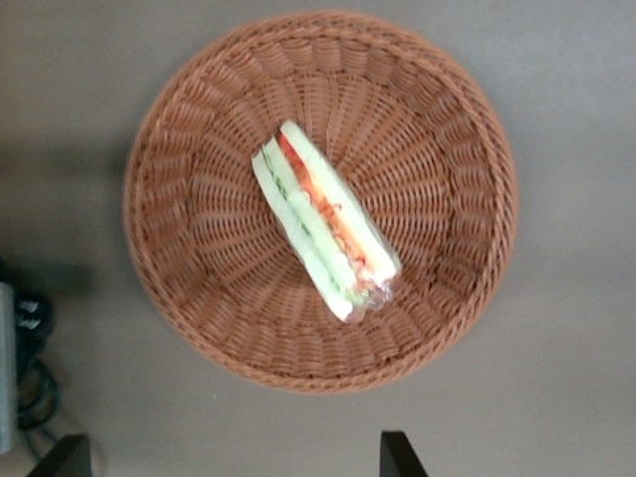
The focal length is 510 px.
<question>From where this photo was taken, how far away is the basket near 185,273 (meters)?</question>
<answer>0.424 m</answer>
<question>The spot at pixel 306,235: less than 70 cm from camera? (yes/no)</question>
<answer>Yes</answer>
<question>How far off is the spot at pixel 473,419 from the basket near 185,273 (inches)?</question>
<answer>12.2 in</answer>
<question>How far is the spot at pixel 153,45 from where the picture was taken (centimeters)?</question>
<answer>39.9 cm</answer>
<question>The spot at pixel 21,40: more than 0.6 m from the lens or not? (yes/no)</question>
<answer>No</answer>
